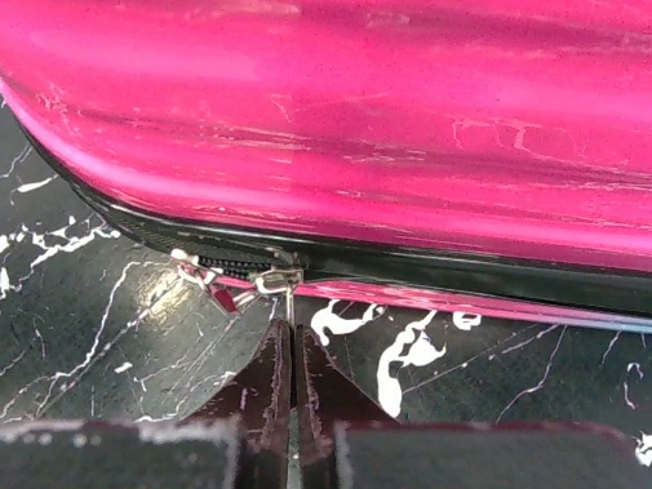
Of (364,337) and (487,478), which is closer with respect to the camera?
(487,478)

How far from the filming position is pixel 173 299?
263 millimetres

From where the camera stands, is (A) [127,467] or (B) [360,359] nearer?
(A) [127,467]

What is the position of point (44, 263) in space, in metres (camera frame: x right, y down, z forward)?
(-0.153, 0.010, 0.266)

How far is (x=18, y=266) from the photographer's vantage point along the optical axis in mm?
265

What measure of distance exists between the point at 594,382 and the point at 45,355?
28.3 centimetres

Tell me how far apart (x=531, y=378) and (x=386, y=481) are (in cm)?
24.7

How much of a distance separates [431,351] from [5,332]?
8.80 inches

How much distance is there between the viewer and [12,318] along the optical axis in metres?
0.26

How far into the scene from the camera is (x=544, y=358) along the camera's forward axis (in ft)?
0.85

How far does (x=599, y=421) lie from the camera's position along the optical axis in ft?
0.83

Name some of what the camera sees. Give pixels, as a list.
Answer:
- pink shell [337, 114]

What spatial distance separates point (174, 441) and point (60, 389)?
0.821ft

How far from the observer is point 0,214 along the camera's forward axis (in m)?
0.27

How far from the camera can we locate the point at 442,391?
0.833 feet

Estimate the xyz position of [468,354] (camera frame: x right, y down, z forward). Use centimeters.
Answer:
(7.3, 5.6, 26.0)

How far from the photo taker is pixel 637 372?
0.26 m
